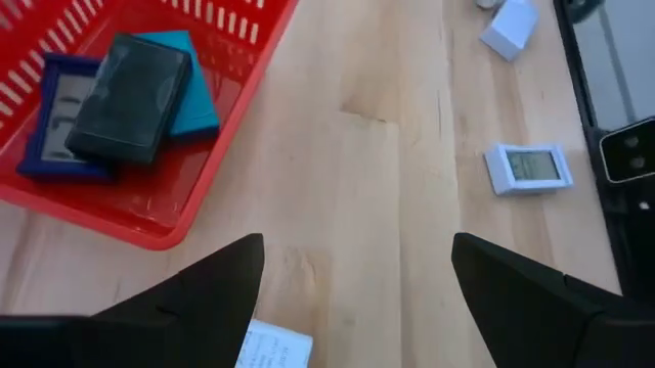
Query: To look directly at the red tray at x=141, y=210, should a person facing the camera head-on turn right or left?
Result: right
Query: After a quarter turn to the right, which edge would the red tray at x=141, y=210 be closer to, the top or bottom?
Result: top
Query: If I push the white block at x=508, y=32 from its right side, will it move away from the centre or toward the centre of the photo?
Result: toward the centre
Query: Which side edge of the frame is the white block at x=508, y=32 farthest from: right or left?
Result: left
